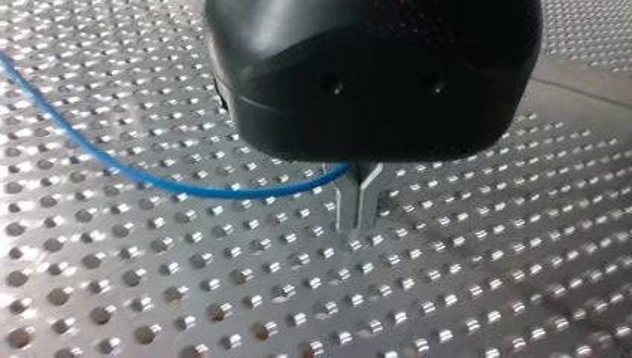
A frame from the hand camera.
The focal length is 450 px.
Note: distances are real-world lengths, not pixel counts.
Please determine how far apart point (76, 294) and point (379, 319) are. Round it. ~13 centimeters.
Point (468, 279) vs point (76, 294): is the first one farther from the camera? Yes.
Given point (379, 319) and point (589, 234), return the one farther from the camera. Point (589, 234).
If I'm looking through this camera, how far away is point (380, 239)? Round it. ~23 centimeters.
